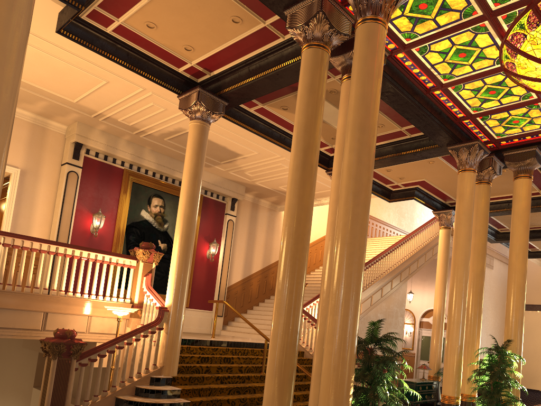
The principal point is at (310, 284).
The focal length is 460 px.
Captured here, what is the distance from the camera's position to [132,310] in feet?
25.1

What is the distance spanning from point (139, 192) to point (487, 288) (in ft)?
54.6

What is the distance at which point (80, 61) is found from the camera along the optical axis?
8241 millimetres

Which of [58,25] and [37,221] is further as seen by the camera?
[37,221]

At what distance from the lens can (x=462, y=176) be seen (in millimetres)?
9204

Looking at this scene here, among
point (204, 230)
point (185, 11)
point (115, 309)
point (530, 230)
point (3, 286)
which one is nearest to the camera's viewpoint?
point (185, 11)

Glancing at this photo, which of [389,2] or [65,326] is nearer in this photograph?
[389,2]

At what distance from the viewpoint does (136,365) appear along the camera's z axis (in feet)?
27.8

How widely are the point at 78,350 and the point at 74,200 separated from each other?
5950 millimetres

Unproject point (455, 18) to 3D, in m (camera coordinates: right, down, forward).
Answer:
(1.92, -3.53, 6.09)

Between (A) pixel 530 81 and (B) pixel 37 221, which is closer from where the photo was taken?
(A) pixel 530 81

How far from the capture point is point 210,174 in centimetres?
1376

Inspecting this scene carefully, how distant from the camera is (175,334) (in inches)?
306

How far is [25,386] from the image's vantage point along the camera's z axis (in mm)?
11169

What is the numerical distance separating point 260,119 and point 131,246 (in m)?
5.21

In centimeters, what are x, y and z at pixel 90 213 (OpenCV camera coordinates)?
(-545, -180, 1153)

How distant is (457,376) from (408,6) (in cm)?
626

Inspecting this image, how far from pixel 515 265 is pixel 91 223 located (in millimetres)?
9941

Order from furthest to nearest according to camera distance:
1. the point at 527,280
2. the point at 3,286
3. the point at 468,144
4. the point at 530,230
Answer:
1. the point at 527,280
2. the point at 530,230
3. the point at 3,286
4. the point at 468,144

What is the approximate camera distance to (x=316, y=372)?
5873mm

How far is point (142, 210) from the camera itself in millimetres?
12543

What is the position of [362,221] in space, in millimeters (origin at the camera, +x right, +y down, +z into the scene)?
(577, -673, 4858)

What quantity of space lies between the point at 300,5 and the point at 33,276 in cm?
875
